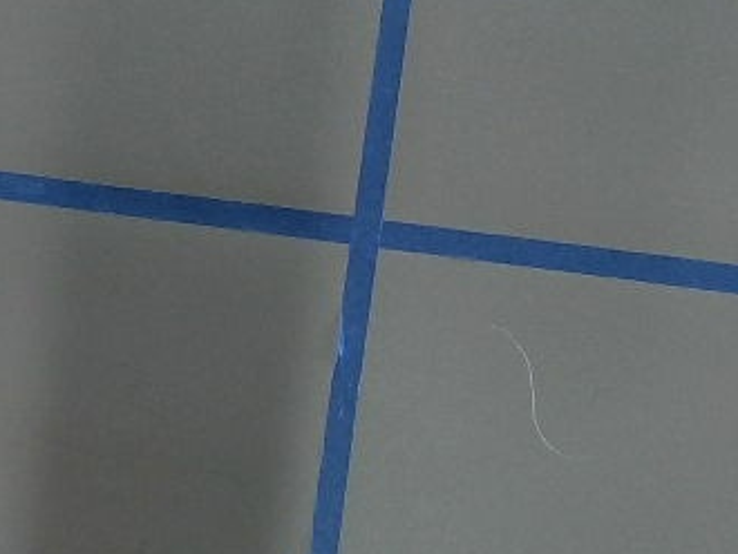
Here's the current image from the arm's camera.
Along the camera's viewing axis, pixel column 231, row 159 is 0.365 meters out.
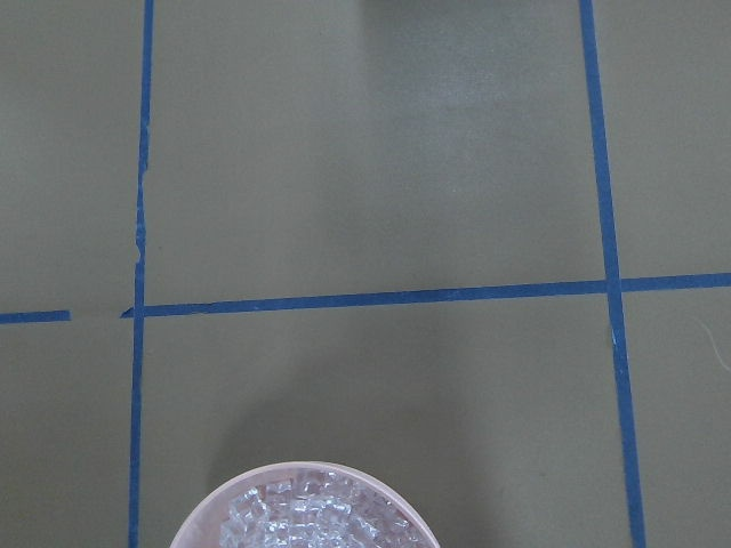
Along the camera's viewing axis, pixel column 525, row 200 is 0.426 meters out.
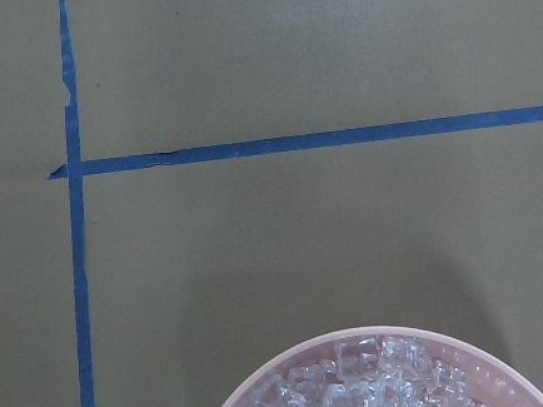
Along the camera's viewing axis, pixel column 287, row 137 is 0.391 meters out.
